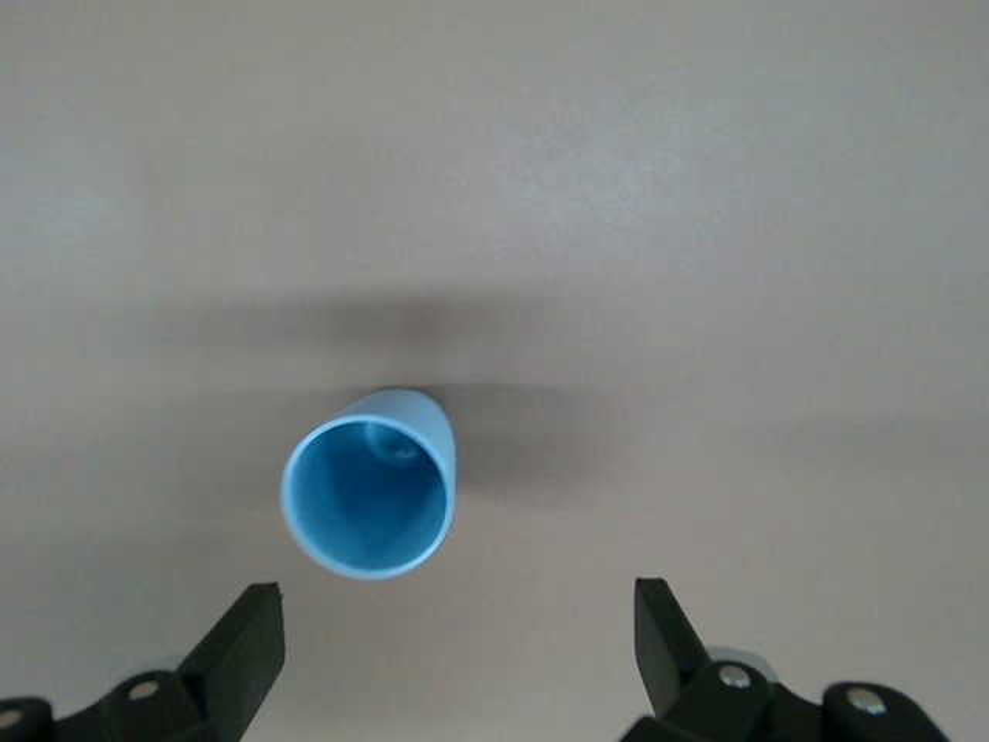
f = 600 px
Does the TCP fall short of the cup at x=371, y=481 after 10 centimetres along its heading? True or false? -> True
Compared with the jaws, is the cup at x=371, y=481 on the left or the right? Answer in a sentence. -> In the photo, the cup at x=371, y=481 is found to the left of the gripper.
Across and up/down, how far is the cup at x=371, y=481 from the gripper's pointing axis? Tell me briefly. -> It's 6.3 centimetres to the left and 2.6 centimetres down.
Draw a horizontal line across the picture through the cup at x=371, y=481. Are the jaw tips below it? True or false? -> True.
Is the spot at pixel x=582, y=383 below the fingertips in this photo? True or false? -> False.
